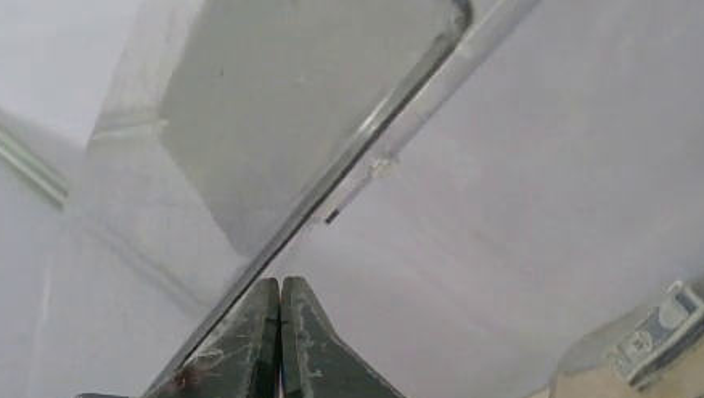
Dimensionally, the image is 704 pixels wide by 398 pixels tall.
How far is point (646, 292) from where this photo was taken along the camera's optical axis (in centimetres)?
69.0

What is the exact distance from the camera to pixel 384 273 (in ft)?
2.706

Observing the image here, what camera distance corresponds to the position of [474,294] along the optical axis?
0.785 meters

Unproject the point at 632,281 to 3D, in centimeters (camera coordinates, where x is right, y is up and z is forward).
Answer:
(26.9, -8.0, 69.1)

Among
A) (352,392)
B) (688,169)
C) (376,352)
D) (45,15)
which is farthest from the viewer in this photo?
(376,352)

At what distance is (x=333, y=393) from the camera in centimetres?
8.6

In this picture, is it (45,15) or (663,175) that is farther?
(45,15)

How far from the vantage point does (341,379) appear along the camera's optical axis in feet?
0.298

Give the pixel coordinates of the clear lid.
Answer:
[311, 79]

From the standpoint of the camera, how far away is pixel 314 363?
0.316 feet

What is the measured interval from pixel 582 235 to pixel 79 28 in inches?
23.63

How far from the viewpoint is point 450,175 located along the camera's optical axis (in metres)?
0.706

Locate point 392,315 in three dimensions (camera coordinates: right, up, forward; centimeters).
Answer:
(4.9, -14.2, 85.9)

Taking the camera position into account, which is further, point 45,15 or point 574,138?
point 45,15

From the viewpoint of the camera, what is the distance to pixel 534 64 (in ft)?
1.987

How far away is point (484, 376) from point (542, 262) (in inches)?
7.93

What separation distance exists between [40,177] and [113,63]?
0.265 metres

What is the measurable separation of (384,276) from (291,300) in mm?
706
